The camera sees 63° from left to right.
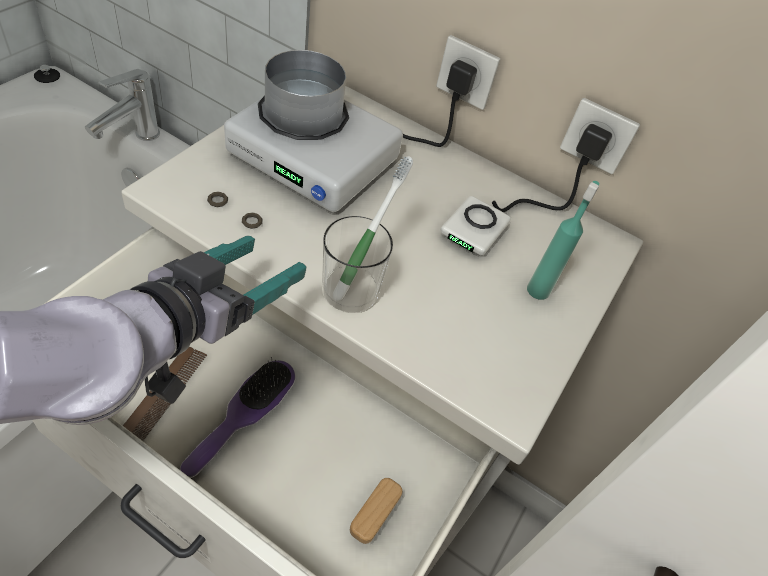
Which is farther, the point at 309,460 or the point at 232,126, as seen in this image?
the point at 309,460

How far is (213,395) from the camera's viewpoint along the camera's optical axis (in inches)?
38.59

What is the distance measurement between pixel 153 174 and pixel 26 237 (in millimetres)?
917

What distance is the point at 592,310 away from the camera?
82.5 cm

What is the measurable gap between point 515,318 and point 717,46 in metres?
0.39

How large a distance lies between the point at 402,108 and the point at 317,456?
1.866 ft

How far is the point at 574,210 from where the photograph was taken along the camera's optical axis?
3.104 ft

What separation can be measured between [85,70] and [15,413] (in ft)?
4.23

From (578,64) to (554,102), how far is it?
64 millimetres

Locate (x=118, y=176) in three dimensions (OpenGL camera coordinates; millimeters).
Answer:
(-623, 262, -1474)

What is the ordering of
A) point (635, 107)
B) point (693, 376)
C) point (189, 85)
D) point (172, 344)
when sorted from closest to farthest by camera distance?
point (172, 344) → point (635, 107) → point (693, 376) → point (189, 85)

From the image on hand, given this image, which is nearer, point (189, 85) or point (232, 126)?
point (232, 126)

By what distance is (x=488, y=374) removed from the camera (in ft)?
2.42

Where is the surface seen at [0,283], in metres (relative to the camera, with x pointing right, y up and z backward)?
(-0.959, 0.011, -1.572)

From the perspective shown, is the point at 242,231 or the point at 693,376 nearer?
the point at 242,231

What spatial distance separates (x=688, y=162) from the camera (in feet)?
2.70

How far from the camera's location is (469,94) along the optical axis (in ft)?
3.06

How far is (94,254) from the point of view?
1.63 m

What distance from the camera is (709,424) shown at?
13.04 inches

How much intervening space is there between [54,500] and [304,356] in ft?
1.95

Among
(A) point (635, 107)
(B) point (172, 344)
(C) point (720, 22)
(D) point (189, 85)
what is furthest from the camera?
(D) point (189, 85)

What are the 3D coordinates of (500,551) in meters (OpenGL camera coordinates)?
(0.276, -0.624, -1.488)

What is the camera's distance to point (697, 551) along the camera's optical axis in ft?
1.33
